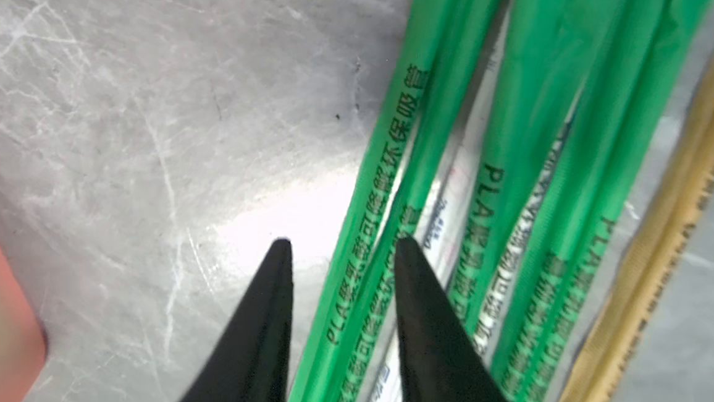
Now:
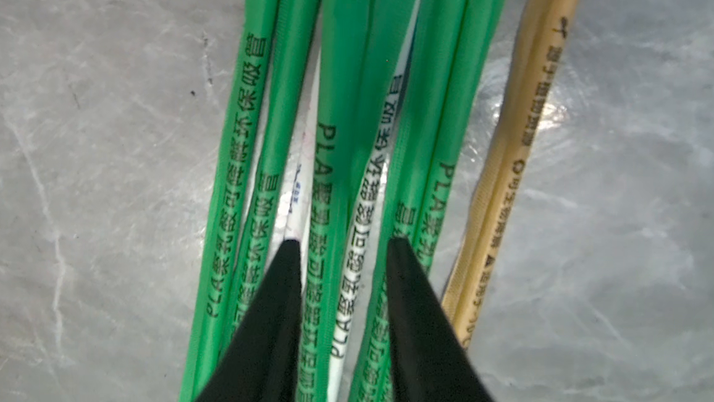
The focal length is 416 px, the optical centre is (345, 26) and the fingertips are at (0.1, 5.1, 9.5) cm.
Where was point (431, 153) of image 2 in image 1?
[591, 206]
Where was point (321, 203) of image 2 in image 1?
[476, 245]
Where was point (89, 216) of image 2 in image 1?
[215, 225]
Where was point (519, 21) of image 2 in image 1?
[699, 78]
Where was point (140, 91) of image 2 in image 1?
[284, 109]
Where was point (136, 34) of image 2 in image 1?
[287, 54]
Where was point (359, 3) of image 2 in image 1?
[543, 47]
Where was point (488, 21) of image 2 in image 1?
[672, 76]
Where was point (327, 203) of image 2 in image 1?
[482, 246]
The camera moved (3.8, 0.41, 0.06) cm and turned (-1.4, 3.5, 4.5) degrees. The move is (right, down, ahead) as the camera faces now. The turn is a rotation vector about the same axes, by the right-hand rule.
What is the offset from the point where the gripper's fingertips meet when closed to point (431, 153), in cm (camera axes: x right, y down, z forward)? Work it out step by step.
In image 1: (591, 206)
Lens distortion: small
Without the rotation = (591, 206) rotated by (1.4, -3.5, -4.5) degrees = (568, 170)
Disparity in x = 568 - 431 = 137 px
Pixels from centre = 568 - 345 = 223 px
Depth = (focal length × move right - pixels from centre × move ahead) / disparity = (416 × 3.8 - 223 × 0.06) / 137 = (1580.8 - 13.38) / 137 = 1567.42 / 137 = 11.4 cm
Right of the camera ≈ 2.4 cm
Down from the camera ≈ 3.3 cm
Offset = (right, down, depth) - fingertips = (2.4, 3.3, 11.4) - (0.1, 5.1, 9.5) = (2.3, -1.8, 1.9) cm
Between the fingers? no
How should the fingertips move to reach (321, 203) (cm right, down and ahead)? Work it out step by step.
In image 1: (476, 245)
Lens distortion: small
Without the rotation = (476, 245) rotated by (1.4, -3.5, -4.5) degrees = (463, 219)
Disparity in x = 463 - 321 = 142 px
Pixels from centre = 463 - 345 = 118 px
Depth = (focal length × move right - pixels from centre × move ahead) / disparity = (416 × 3.8 - 118 × 0.06) / 142 = (1580.8 - 7.08) / 142 = 1573.72 / 142 = 11.1 cm
Right of the camera ≈ -0.6 cm
Down from the camera ≈ 4.4 cm
Offset = (right, down, depth) - fingertips = (-0.6, 4.4, 11.1) - (0.1, 5.1, 9.5) = (-0.7, -0.7, 1.6) cm
Between the fingers? no
